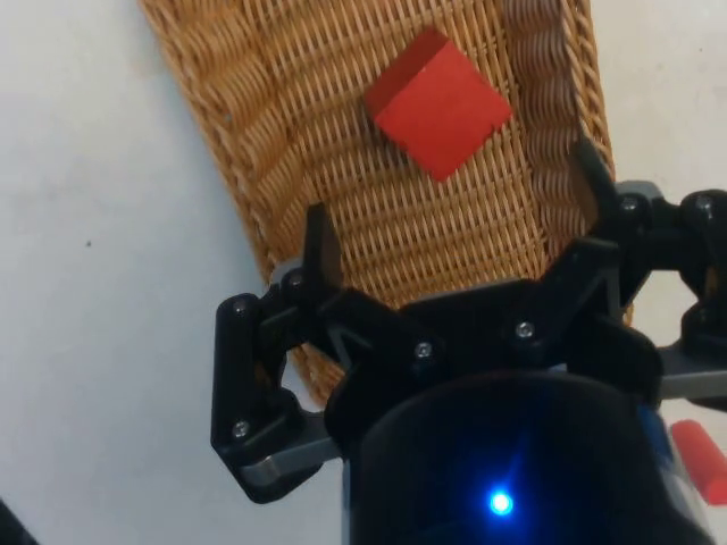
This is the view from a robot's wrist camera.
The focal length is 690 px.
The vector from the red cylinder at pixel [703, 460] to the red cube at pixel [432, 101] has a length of 33 cm.
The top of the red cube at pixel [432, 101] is 7 cm above the tabletop.
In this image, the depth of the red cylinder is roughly 48 cm.
